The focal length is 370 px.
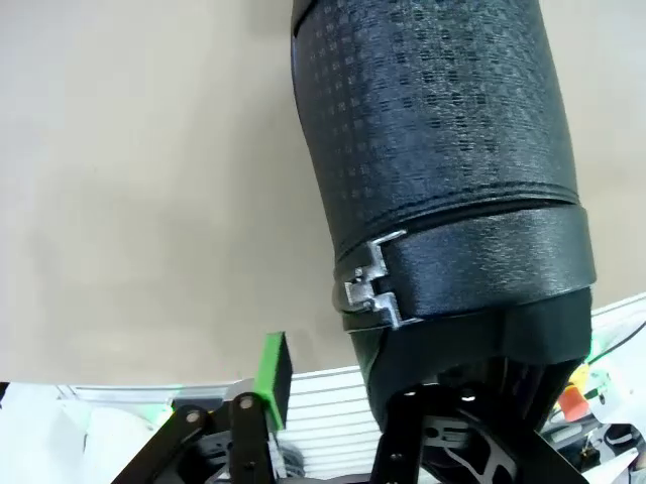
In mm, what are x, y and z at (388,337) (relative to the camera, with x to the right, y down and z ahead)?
(16, 24, 95)

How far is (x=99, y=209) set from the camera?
0.154 m

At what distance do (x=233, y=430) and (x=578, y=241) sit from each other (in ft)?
0.346

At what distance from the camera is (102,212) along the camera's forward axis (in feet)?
0.507

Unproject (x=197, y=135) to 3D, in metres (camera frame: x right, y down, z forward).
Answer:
(-0.053, -0.046, 0.140)

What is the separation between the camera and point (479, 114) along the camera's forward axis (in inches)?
3.08

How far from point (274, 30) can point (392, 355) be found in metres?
0.120

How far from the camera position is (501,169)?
0.256 ft

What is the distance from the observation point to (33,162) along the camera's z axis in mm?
137

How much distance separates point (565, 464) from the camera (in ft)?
0.216

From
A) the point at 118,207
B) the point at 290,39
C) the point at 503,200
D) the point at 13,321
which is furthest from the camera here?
the point at 13,321

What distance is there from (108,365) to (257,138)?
189 mm

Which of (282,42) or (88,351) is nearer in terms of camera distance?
(282,42)

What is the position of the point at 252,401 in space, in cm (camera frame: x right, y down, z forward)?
(-2.3, 4.7, 10.4)

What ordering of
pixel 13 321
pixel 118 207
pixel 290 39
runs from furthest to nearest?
pixel 13 321 → pixel 118 207 → pixel 290 39

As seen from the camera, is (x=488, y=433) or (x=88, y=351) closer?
(x=488, y=433)

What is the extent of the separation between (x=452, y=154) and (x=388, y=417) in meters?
0.073

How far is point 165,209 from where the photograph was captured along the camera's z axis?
156 mm

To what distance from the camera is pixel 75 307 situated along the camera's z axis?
0.184 m

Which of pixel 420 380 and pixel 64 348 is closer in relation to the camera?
pixel 420 380

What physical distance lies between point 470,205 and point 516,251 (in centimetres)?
1.5

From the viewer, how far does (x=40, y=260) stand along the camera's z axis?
0.167 metres

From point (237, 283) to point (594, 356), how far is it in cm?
52.6
